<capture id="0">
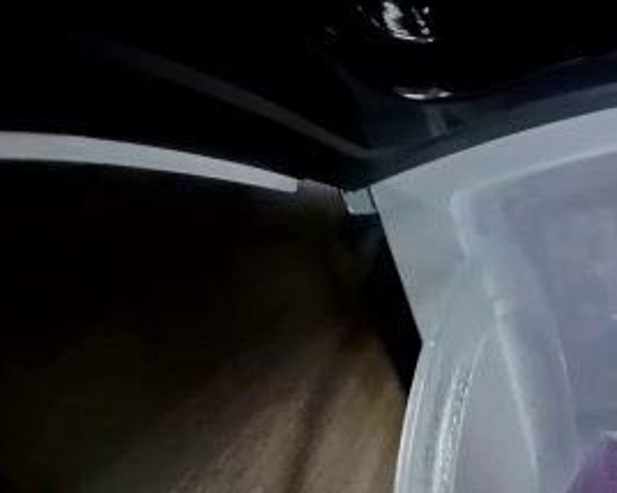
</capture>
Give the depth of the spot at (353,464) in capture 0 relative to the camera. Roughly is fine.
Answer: 113mm
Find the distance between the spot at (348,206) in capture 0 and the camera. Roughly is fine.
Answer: 135mm
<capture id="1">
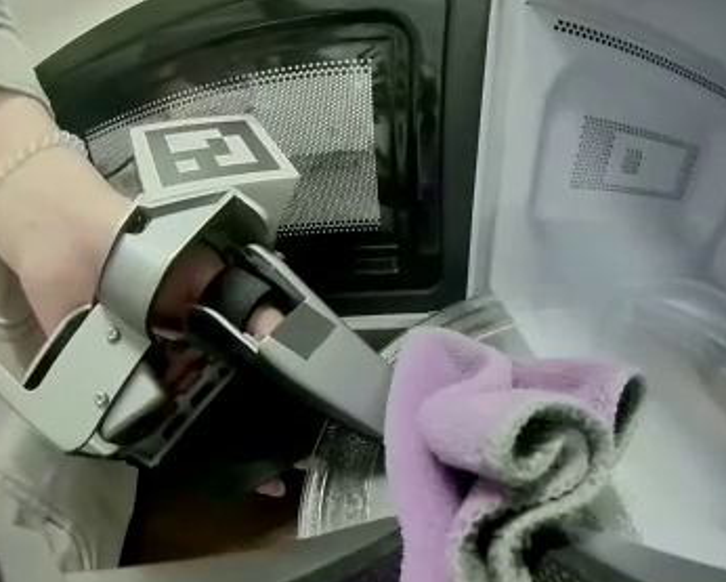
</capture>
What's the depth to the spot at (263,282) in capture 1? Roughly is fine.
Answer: 127mm
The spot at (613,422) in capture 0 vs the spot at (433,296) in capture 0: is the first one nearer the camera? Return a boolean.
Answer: false
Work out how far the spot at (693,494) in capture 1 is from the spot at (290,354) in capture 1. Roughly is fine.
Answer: 182mm
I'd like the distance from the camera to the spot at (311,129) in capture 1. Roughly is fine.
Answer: 206mm
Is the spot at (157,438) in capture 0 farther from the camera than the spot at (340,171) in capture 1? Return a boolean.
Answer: false
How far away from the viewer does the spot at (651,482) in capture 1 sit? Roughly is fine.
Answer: 82mm
